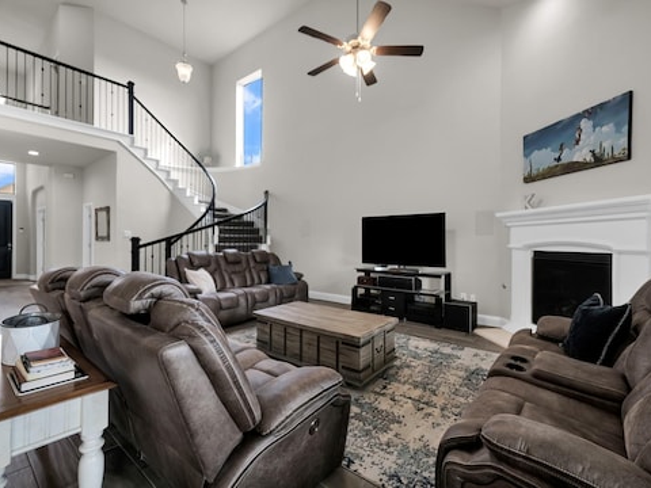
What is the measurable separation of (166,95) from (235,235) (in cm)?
430

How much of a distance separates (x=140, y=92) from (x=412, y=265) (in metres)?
7.44

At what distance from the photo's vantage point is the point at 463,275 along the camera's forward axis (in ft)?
15.1

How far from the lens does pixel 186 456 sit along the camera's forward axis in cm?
123

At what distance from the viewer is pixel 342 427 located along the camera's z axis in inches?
64.2

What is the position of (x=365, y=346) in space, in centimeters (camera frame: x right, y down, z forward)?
(33, 82, 269)

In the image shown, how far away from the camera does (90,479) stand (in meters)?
1.37

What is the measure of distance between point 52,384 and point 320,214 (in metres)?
5.23

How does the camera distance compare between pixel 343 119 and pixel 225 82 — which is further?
pixel 225 82

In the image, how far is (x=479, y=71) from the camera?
437 cm

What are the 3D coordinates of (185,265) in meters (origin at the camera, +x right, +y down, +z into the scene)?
(-1.86, 0.28, 4.64)

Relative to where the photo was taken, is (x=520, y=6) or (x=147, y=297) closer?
(x=147, y=297)

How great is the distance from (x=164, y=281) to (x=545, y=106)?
167 inches

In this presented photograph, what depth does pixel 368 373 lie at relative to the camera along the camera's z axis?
2704mm

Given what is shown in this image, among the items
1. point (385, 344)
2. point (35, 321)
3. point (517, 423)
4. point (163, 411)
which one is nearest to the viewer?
point (517, 423)

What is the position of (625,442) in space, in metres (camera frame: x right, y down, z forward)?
(0.98, 0.65, 1.06)

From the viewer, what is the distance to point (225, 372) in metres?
1.15

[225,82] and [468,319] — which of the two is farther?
[225,82]

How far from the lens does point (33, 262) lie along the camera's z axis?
9.60 m

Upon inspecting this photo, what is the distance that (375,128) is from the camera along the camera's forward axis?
18.2ft

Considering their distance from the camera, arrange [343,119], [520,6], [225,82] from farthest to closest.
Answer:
[225,82] > [343,119] > [520,6]

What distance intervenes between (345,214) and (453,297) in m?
2.32

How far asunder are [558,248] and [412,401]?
2.45 metres
